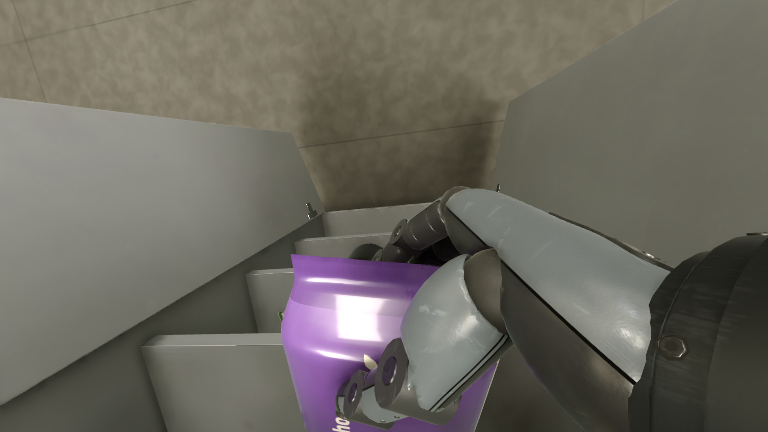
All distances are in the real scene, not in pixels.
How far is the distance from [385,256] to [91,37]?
1.485 meters

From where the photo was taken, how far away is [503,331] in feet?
0.270

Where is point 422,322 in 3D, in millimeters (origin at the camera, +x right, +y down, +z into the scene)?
(12, 32, 89)

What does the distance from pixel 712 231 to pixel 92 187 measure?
588mm

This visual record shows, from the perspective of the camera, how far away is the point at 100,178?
1.187ft

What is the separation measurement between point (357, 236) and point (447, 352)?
67.4 centimetres

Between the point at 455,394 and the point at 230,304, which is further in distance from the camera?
the point at 230,304

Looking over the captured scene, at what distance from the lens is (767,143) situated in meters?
0.173

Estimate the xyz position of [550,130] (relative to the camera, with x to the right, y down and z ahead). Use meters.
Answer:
(0.280, -0.144, 0.496)

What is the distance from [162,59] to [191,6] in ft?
0.669

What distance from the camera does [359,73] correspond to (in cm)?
92.5

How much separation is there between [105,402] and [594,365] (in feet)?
1.551

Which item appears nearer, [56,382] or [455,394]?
[455,394]

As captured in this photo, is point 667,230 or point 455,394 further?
point 667,230

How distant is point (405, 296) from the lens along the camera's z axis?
0.480 feet

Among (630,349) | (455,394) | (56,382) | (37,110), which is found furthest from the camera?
(37,110)

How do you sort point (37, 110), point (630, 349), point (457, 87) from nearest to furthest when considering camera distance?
point (630, 349)
point (37, 110)
point (457, 87)

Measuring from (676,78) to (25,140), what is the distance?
0.623m

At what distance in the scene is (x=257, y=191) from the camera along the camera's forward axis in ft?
2.151

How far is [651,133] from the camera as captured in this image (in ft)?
0.874

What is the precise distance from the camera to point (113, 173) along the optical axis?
0.378m

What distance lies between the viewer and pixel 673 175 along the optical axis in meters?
0.235

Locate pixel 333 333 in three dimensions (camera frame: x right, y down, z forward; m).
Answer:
(-0.024, 0.056, 0.141)
